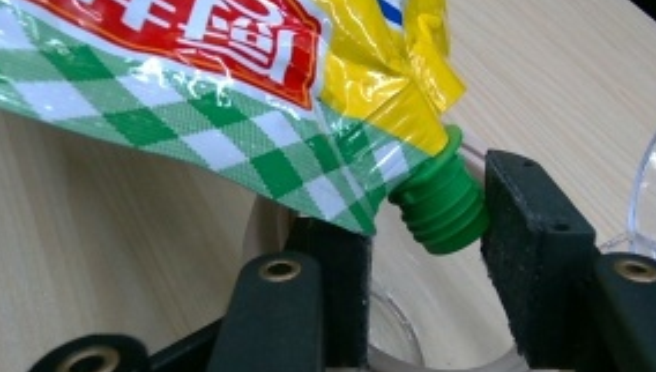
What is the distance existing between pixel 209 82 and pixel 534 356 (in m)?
0.066

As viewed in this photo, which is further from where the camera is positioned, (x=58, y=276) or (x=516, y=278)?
(x=58, y=276)

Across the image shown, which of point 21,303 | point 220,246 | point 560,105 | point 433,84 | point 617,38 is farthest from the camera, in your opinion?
point 617,38

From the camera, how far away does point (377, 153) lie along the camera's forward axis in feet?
0.300

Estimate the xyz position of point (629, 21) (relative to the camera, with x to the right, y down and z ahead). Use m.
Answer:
(0.294, -0.160, 0.451)

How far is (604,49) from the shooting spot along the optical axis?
0.401 meters

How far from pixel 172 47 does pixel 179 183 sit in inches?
6.05

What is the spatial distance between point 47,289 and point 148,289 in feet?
0.104

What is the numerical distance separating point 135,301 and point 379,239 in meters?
0.101

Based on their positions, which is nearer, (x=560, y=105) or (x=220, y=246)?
(x=220, y=246)

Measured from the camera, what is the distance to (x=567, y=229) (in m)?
0.072

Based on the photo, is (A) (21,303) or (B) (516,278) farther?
(A) (21,303)

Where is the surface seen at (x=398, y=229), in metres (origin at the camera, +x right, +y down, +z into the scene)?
(0.033, 0.020, 0.234)

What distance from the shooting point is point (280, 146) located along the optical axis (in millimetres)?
79

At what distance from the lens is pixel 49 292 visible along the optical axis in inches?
7.20

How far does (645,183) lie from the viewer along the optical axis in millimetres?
113

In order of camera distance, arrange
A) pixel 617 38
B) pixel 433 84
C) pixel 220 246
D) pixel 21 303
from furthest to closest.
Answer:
pixel 617 38 > pixel 220 246 > pixel 21 303 > pixel 433 84

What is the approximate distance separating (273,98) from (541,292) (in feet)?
0.165

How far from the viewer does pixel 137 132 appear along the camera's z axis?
0.071m

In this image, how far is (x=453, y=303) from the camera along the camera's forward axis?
8.56 inches

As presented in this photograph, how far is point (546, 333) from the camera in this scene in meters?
0.076

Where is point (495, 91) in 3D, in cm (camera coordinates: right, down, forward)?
(11.1, -6.3, 32.1)

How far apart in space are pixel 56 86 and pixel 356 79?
1.52 inches
